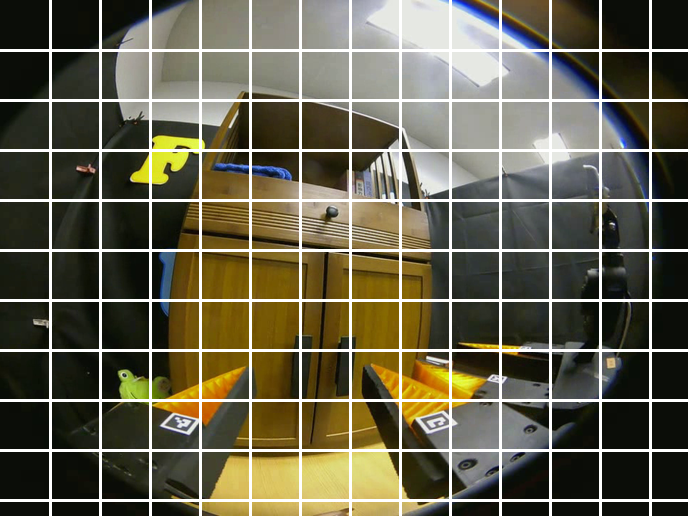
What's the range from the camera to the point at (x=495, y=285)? 1.018 metres
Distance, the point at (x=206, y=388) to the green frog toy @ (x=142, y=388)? 0.458 metres
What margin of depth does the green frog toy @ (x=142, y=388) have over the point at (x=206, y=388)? 0.176 metres
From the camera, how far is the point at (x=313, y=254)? 0.420 metres
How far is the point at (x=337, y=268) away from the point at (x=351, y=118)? 0.622 metres
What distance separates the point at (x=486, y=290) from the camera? 1.051 metres
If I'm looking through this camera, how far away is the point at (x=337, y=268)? 0.435 metres
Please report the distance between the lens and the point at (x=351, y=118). 0.667 metres
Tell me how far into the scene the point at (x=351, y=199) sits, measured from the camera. 0.484 metres
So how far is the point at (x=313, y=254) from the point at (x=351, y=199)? 0.167 metres
